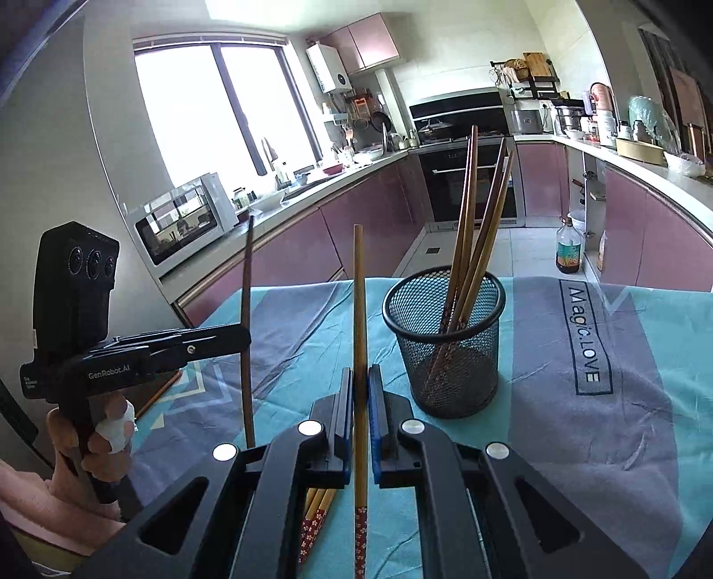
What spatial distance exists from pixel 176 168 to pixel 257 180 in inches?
19.47

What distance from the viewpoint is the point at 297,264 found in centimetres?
101.2

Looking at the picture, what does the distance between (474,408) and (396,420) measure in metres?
0.150

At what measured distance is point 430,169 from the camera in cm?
200.5

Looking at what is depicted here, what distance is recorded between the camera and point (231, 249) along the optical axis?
766mm

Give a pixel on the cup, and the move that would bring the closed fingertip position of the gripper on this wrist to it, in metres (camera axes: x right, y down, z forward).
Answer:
(446, 339), offset (0.050, -0.019, 0.025)

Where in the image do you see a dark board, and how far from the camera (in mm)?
(156, 397), 346 mm

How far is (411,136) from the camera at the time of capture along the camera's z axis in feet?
7.314

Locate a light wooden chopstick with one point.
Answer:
(359,303)

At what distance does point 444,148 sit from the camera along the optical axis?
1.836 m

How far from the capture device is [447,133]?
73.81 inches

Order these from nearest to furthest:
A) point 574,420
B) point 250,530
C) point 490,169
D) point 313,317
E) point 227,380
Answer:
1. point 250,530
2. point 574,420
3. point 227,380
4. point 313,317
5. point 490,169

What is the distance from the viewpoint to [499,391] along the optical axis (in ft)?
0.689

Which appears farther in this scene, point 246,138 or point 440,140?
point 440,140

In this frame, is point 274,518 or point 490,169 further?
point 490,169

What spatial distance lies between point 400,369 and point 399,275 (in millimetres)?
1659

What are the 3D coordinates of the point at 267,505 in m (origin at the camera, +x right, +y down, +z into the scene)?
(-0.021, 0.045, 0.048)

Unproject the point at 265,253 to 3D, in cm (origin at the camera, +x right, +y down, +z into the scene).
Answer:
(-31.3, -18.8, 87.7)

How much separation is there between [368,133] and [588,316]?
267.3cm

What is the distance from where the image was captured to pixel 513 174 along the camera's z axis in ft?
5.595
